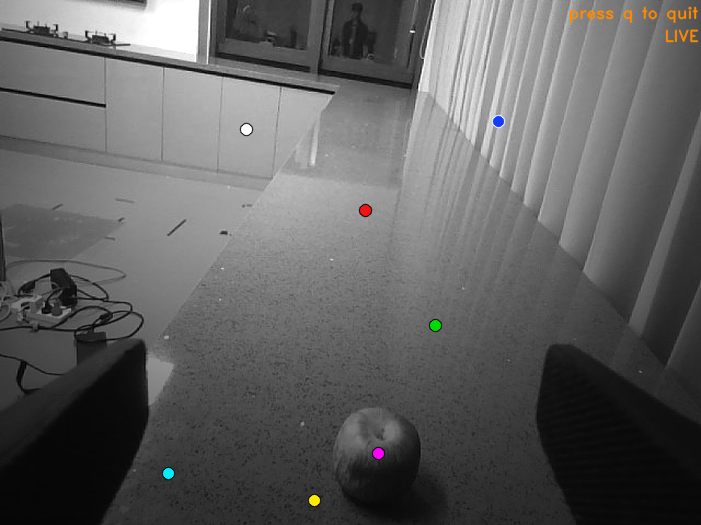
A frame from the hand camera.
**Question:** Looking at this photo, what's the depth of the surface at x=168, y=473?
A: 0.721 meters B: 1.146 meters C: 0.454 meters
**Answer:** C

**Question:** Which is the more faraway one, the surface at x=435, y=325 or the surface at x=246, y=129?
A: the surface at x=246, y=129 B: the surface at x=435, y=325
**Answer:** A

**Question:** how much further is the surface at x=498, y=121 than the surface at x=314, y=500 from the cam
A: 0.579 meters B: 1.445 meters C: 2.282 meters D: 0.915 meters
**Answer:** B

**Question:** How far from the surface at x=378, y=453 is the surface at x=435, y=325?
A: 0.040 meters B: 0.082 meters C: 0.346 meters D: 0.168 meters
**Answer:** C

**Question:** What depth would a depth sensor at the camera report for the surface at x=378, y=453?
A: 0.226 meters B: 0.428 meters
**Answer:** B

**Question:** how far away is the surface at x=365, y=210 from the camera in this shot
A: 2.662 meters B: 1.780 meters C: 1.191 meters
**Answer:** C

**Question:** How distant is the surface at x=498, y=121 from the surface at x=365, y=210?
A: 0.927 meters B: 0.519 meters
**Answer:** A

